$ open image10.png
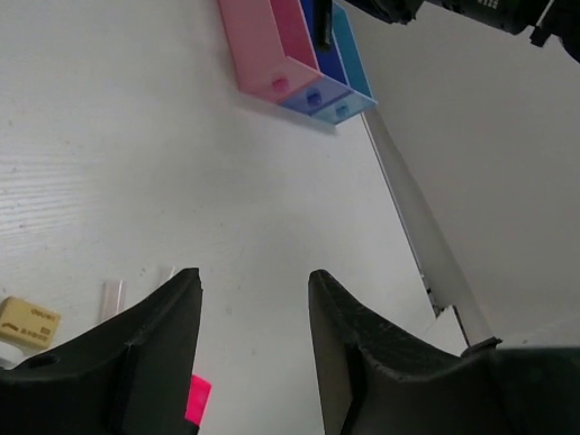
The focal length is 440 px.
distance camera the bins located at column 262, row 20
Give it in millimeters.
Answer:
504 mm
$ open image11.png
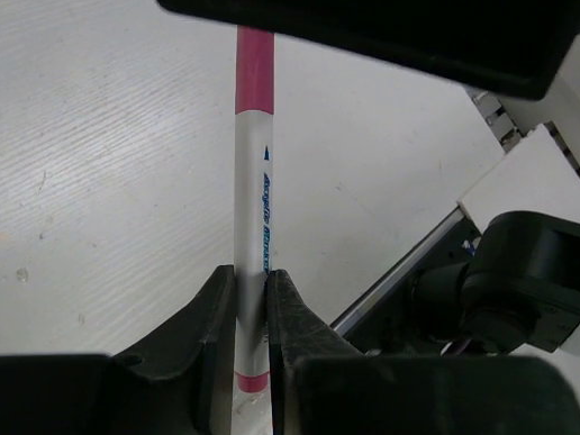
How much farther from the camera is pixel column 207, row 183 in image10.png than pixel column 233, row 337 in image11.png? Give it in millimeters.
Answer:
301 mm
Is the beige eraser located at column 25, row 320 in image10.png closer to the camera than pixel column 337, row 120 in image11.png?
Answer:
yes
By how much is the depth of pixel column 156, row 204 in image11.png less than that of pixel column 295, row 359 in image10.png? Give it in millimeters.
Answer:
124 mm
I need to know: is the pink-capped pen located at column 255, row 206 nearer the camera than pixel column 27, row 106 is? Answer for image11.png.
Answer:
yes
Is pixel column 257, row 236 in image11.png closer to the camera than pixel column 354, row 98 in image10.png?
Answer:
yes
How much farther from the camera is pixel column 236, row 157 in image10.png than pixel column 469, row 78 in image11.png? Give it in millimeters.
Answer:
396 mm
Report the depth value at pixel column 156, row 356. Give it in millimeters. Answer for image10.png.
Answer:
90 mm
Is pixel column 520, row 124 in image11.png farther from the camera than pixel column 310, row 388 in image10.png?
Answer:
yes
